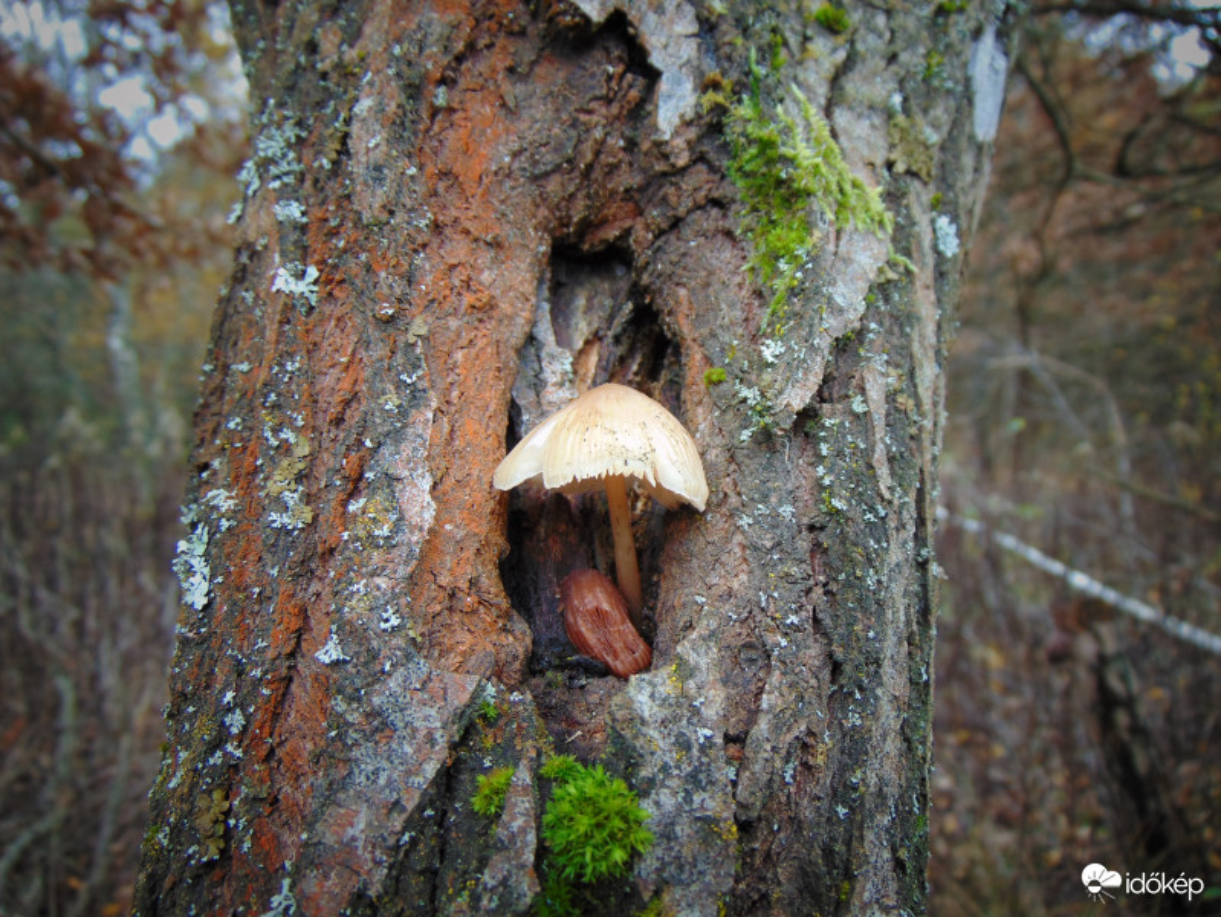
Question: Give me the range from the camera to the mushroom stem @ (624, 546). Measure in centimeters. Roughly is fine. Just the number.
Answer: 17

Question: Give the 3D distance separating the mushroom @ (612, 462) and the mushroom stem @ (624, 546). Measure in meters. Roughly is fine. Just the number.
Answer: 0.03

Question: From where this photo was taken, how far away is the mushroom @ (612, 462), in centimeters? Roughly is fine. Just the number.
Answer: 15

